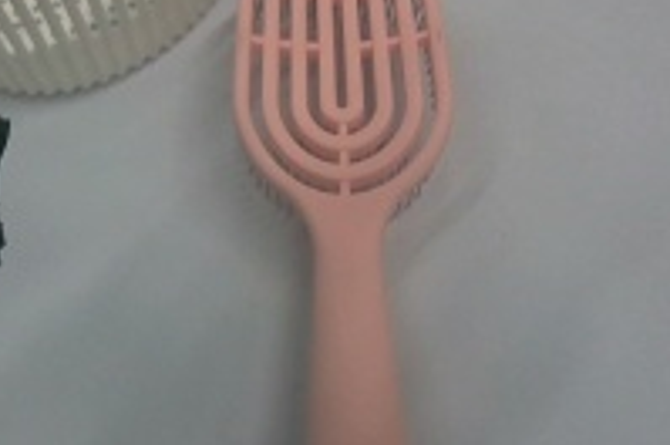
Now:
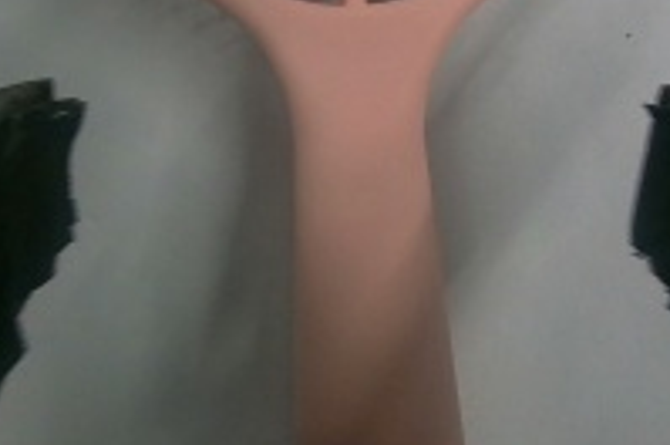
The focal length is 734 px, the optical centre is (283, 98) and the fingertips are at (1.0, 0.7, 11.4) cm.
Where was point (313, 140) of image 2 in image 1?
[323, 255]
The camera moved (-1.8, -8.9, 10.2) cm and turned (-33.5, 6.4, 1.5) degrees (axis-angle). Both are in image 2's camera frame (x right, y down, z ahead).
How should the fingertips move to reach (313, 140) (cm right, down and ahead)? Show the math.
Same point in image 1: (323, 255)
Lens distortion: small
Without the rotation = (323, 255) rotated by (33.5, -6.4, -1.5) degrees = (237, -191)
Shift in y = -191 - 140 = -331 px
Pixels from centre = -191 - 98 = -289 px
Depth = (focal length * move down - pixels from centre * move ahead) / shift = (734 * (-8.9) - (-289) * 10.2) / (-331) = (-6532.6 - (-2947.8)) / (-331) = -3584.8 / (-331) = 10.8 cm
Right of the camera = (x - centre x) * depth / focal length = (313 - 283) * 10.8 / 734 = 0.4 cm
Down from the camera = (y - centre y) * depth / focal length = (140 - 98) * 10.8 / 734 = 0.6 cm
From the fingertips = (right, down, depth) - fingertips = (0.4, 0.6, 10.8) - (1.0, 0.7, 11.4) = (-0.6, -0.1, -0.6) cm
Between the fingers? yes
